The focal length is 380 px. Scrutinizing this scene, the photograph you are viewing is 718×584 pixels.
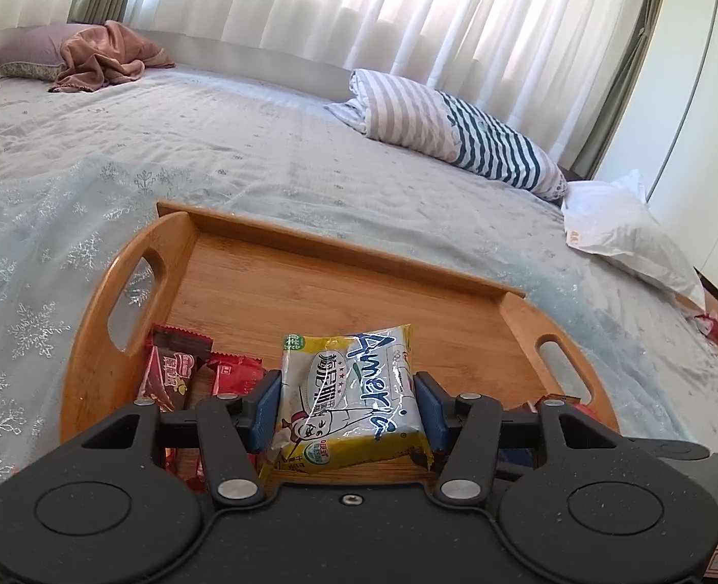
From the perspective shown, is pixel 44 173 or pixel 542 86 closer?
pixel 44 173

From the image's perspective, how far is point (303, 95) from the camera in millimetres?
1296

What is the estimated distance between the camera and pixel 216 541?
0.047 metres

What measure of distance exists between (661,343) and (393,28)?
4.669 feet

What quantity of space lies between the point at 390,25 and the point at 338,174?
1112 millimetres

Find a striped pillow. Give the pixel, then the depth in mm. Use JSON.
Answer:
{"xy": [456, 128], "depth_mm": 1121}

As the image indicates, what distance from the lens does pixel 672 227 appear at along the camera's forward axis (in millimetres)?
1081

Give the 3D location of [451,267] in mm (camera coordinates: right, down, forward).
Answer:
(108, -28, 436)

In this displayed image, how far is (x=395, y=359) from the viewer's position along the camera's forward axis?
0.475 ft

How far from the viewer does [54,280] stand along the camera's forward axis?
7.52 inches

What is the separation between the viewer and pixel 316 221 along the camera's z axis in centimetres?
40.0

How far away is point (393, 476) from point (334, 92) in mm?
1530

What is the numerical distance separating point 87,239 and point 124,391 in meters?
0.148

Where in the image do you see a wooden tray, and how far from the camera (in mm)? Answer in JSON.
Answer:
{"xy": [302, 291], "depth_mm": 285}

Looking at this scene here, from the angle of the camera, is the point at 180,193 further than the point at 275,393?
Yes

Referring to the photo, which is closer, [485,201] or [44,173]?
[44,173]

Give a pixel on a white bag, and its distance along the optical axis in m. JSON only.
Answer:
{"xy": [630, 230], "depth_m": 0.841}

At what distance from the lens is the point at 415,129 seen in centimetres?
103.9

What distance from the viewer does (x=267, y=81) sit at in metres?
1.341

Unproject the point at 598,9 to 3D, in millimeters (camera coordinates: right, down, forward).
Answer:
(1185, -1369, 1190)

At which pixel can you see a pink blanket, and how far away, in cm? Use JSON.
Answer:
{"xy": [98, 62], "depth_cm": 64.0}
